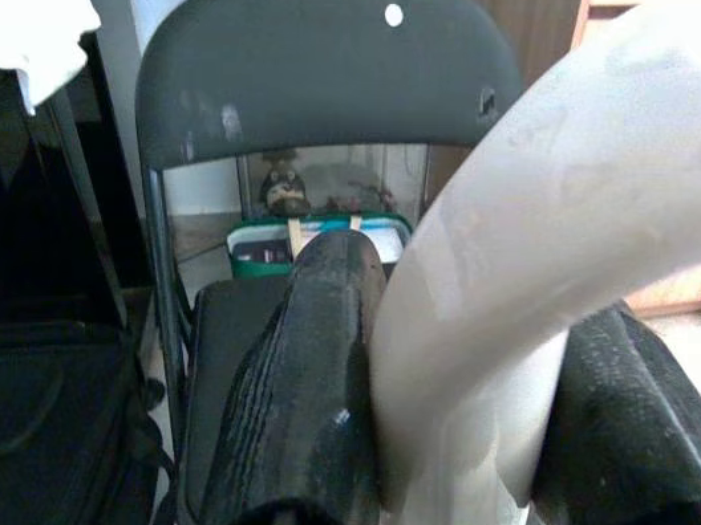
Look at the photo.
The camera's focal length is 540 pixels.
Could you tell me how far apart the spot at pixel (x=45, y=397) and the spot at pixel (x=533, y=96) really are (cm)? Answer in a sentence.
The distance from the spot at pixel (x=45, y=397) to the spot at pixel (x=533, y=96) is 88.2 cm.
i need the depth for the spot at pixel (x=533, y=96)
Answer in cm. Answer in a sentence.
The distance from the camera to the spot at pixel (x=533, y=96) is 6.4 cm.
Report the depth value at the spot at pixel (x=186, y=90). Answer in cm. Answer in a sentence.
The camera is separated from the spot at pixel (x=186, y=90) by 55.6 cm.
